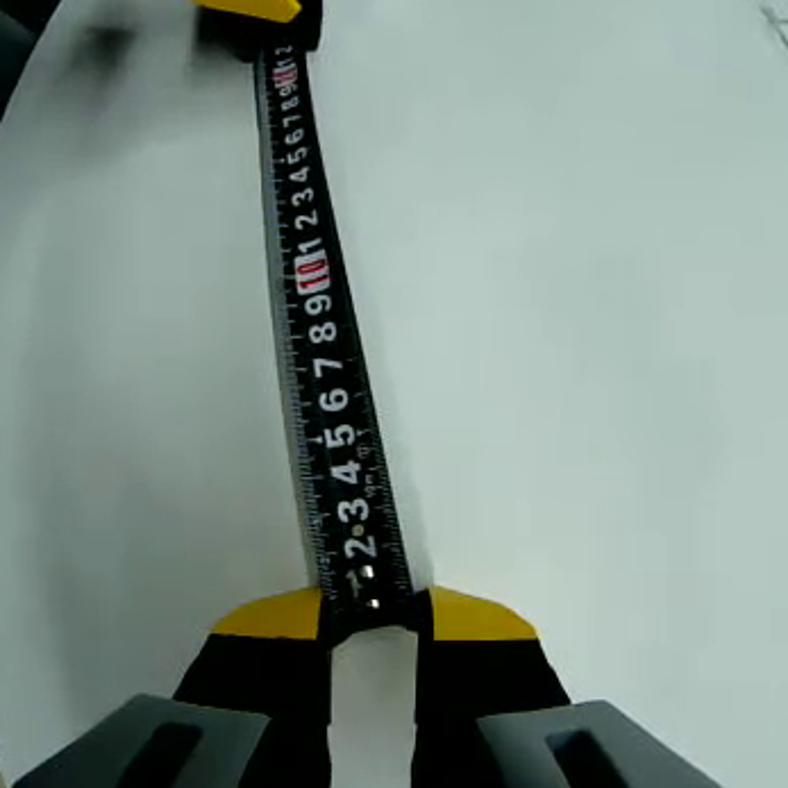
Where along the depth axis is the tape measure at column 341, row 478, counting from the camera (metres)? 0.115 metres
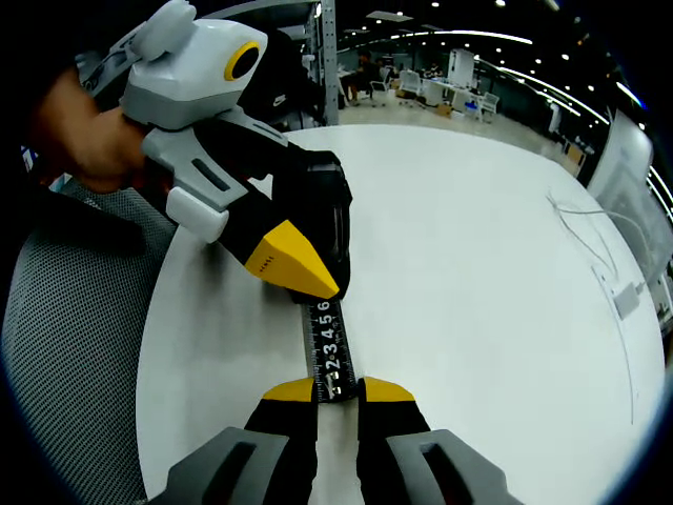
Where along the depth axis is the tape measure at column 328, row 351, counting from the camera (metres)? 0.125 metres
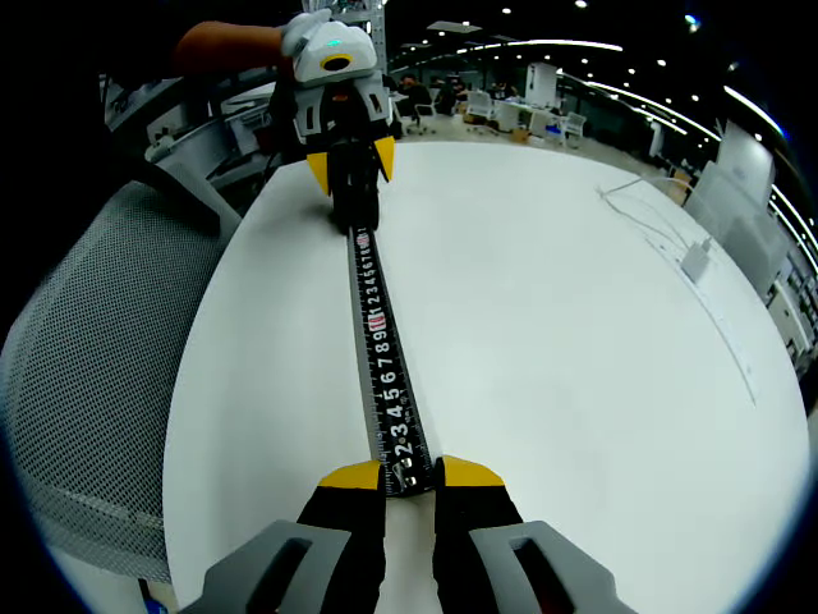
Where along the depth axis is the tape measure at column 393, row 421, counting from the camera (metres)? 0.131 metres
